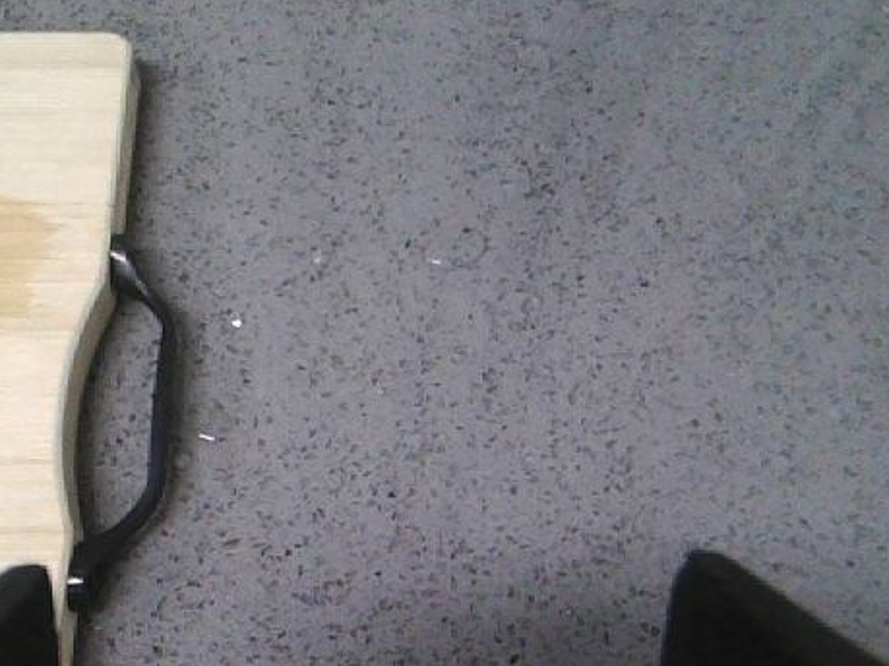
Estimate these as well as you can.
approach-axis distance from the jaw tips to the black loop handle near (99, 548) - 11.9 centimeters
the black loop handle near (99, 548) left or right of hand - left
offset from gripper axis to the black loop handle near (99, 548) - left: 7.1 centimeters and down: 6.1 centimeters
